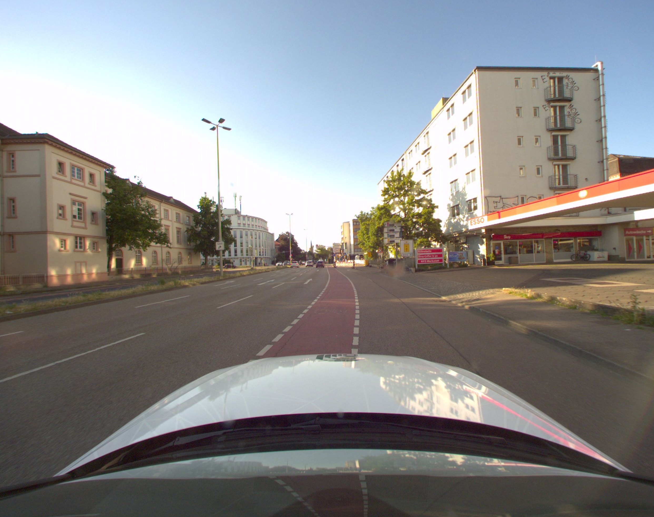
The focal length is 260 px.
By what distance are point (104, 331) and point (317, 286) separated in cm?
957

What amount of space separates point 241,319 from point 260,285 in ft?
33.3

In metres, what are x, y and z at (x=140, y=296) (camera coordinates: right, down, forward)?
(-8.82, 1.79, 12.43)

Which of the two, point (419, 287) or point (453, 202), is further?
point (453, 202)

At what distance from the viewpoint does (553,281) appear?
11.3 metres

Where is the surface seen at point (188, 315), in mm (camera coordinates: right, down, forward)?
(-3972, 1632, 7484)

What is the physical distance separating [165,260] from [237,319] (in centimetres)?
4660

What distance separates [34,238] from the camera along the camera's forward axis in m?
23.0

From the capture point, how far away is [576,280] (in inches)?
443

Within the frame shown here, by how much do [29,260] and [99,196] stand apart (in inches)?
345

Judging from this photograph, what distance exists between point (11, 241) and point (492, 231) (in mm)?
42933

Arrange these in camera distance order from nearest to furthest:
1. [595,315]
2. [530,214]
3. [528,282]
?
[595,315], [528,282], [530,214]

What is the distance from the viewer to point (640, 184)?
1083cm

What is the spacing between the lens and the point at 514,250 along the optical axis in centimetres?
2749

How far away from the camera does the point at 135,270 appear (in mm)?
38567

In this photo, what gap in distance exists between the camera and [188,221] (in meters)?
54.0

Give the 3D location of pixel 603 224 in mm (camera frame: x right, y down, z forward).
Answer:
(26575, -3211, 23878)

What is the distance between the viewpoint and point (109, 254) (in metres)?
30.5

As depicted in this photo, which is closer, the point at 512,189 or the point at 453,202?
the point at 512,189

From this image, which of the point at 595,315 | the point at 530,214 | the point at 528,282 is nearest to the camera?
the point at 595,315

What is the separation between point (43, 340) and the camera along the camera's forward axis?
544 cm

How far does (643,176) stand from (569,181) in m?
15.7

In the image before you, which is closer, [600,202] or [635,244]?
[600,202]
